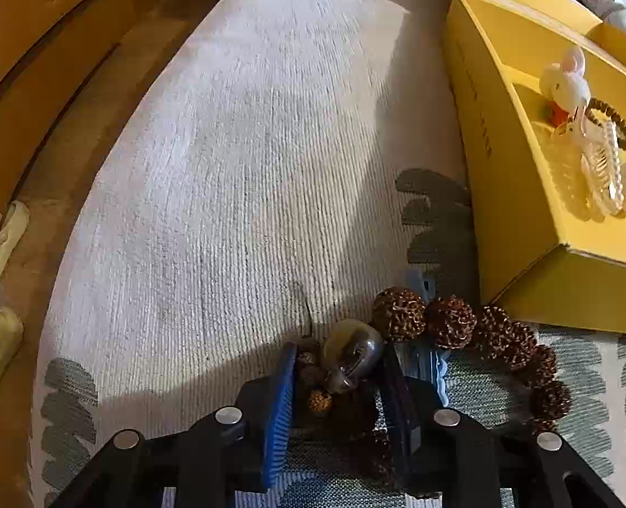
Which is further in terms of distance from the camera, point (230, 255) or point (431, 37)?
point (431, 37)

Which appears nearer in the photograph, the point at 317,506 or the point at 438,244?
the point at 317,506

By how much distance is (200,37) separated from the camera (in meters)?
0.239

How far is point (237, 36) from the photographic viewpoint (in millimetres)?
223

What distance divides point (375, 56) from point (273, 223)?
143 mm

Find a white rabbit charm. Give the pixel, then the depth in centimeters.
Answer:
(565, 84), 16.5 centimeters

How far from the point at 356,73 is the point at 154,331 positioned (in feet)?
0.585

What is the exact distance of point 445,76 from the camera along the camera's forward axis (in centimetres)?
19.8

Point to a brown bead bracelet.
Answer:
(471, 328)

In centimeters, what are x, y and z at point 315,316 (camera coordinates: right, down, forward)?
(0.1, 2.3, 12.4)

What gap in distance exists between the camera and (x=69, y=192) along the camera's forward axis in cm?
64.4

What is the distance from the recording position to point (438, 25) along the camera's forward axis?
0.234 m

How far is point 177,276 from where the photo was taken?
0.135 metres

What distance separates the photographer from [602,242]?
14.6cm

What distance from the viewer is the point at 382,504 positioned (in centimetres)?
9.7

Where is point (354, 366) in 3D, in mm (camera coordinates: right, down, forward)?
(13, 36, 105)

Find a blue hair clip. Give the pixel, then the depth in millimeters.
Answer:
(424, 289), 132 millimeters

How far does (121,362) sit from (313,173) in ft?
0.386

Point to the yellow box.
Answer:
(510, 167)

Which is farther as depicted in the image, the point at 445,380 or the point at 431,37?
the point at 431,37

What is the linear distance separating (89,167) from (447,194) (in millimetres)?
817
